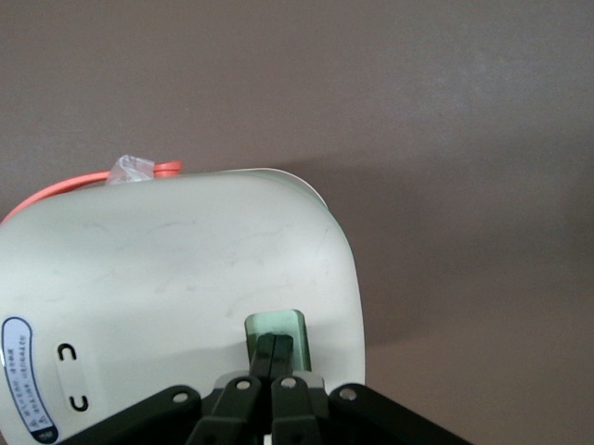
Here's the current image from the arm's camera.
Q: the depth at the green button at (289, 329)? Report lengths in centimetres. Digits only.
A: 15.5
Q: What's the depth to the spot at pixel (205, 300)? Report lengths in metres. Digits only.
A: 0.150
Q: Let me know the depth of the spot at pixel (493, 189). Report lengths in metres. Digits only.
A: 0.321
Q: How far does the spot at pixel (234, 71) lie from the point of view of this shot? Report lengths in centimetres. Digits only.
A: 30.7
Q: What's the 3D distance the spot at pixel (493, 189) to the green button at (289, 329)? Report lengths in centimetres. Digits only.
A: 25.6
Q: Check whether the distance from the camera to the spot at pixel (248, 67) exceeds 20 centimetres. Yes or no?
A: yes
